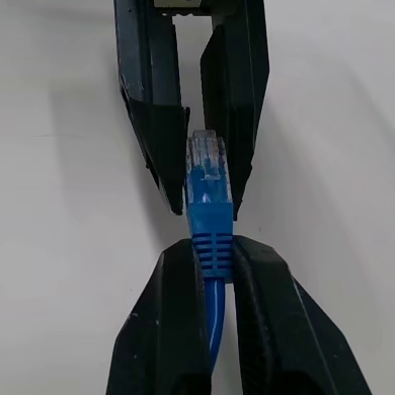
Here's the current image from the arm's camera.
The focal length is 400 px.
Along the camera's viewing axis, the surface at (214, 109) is 12.8 cm out.
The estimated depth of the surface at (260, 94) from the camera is 11.6 cm.
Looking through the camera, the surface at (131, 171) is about 17.6 cm away.
